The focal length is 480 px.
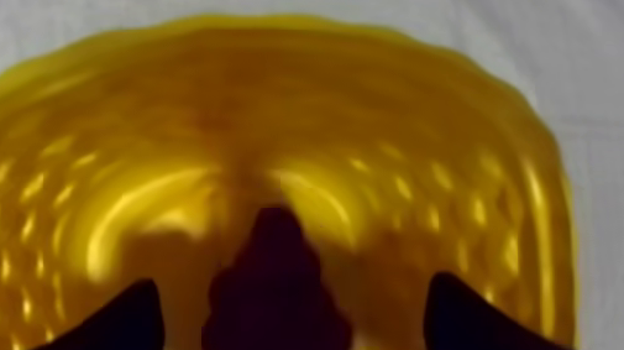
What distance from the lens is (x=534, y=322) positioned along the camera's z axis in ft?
0.423

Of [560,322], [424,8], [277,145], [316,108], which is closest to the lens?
[560,322]

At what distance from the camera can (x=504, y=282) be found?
0.467ft

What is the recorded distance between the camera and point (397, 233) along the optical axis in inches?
7.68

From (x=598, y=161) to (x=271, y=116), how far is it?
19.0 cm

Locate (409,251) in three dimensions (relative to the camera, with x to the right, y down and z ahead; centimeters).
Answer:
(4.0, 3.1, 19.1)

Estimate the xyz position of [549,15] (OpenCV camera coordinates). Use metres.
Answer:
(0.135, -0.092, 0.240)

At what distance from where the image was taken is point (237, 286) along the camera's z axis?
19.5 cm

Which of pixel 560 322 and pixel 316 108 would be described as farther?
pixel 316 108

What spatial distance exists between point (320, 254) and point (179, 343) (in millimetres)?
73

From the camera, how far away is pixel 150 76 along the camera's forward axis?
11.9 cm

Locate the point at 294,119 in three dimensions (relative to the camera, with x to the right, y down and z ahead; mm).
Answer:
(-6, -19, 167)

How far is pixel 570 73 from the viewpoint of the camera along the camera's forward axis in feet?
0.782

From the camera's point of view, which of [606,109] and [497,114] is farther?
[606,109]

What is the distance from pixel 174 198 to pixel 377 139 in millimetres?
89

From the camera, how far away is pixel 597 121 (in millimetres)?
239

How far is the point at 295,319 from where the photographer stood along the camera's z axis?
193 millimetres

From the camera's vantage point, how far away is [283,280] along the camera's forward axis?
197mm

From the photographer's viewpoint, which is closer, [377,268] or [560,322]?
[560,322]

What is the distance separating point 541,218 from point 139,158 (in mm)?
145

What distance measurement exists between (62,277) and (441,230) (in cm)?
14.8

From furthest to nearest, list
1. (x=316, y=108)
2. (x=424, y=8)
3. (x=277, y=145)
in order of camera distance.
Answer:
(x=424, y=8)
(x=277, y=145)
(x=316, y=108)

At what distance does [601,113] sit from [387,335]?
0.175m
